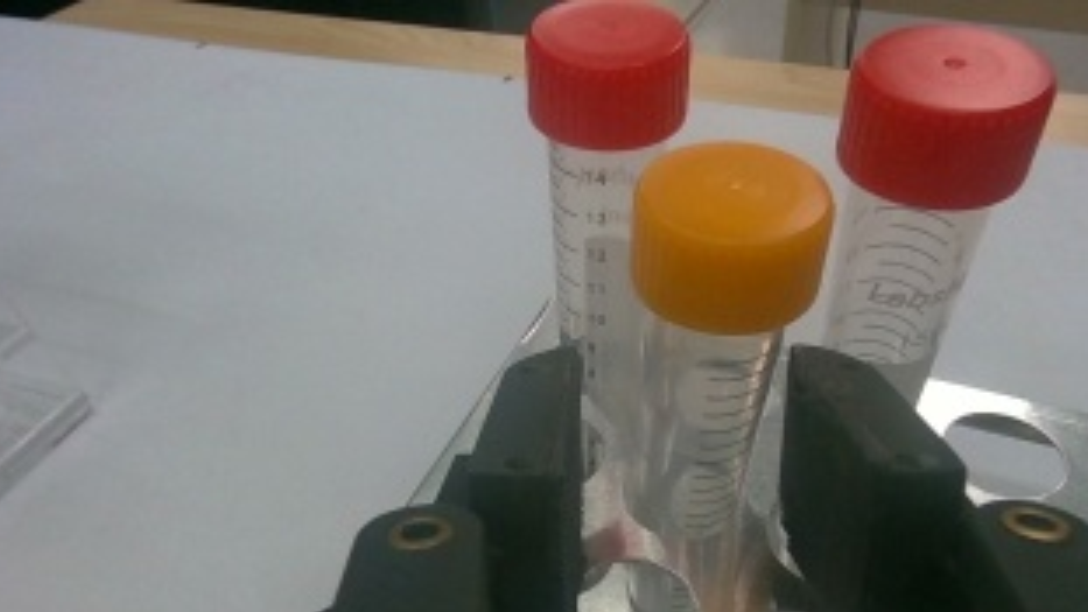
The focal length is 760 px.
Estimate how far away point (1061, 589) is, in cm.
6.3
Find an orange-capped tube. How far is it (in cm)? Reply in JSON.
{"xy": [729, 236], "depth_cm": 7.2}
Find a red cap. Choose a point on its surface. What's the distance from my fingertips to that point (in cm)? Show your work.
Where the fingertips would meet: at (689, 463), depth ≈ 11.2 cm
Red cap: at (953, 89), depth ≈ 7.6 cm
Ahead = object depth - fingertip depth = 7.6 - 11.2 = -3.6 cm
Right of the fingertips ≈ 2.4 cm
Down from the fingertips ≈ -4.0 cm
Total distance = √(ahead² + right² + down²) = √((-3.6)² + 2.4² + (-4.0)²) = 5.9 cm
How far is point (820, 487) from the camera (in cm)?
8.9
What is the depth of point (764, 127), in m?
0.35
